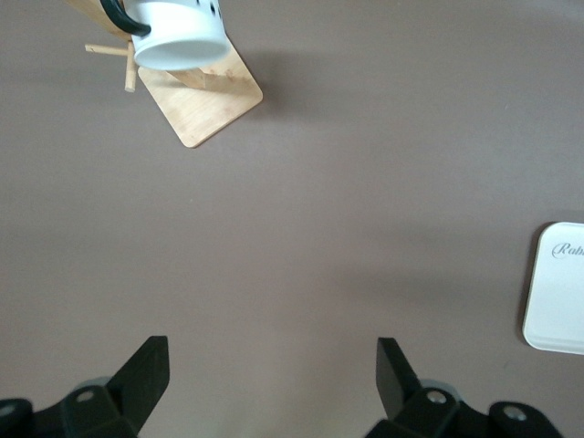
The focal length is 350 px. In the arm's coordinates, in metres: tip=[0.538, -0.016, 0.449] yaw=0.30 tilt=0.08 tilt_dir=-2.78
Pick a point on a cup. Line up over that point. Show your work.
Cup: pixel (177, 34)
Going straight down, the gripper lands at: (310, 234)
Offset right in the picture ≈ -0.093 m
Offset up in the picture ≈ 0.206 m
Picture right, in the arm's axes = (cos(yaw), sin(yaw)) = (cos(0.30), sin(0.30)) = (0.955, 0.296)
Picture up, in the arm's axes = (-sin(yaw), cos(yaw)) = (-0.296, 0.955)
Move = offset right · picture right + offset up · picture up = -0.093 · (0.955, 0.296) + 0.206 · (-0.296, 0.955) = (-0.150, 0.169) m
Target = tip + move = (0.538, -0.016) + (-0.150, 0.169) = (0.388, 0.153) m
Distance to move = √((-0.150)² + 0.169²) = 0.226 m
Lined up before moving (within 0.02 m)? 0.226 ≥ 0.02, so no
